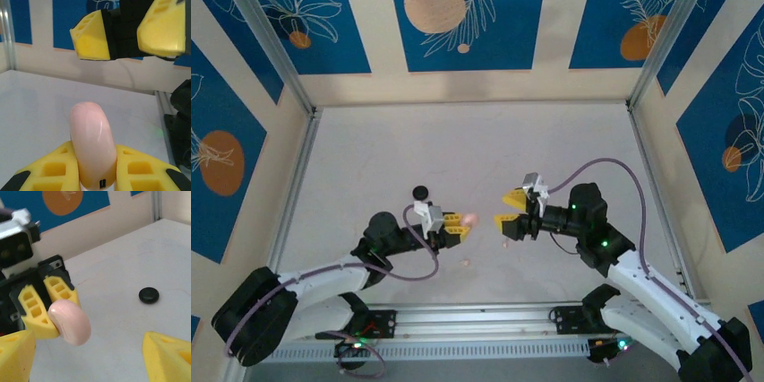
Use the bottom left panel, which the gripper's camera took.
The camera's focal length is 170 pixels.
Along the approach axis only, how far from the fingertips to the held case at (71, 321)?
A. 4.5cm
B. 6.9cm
A
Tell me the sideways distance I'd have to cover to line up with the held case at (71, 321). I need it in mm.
left 15mm
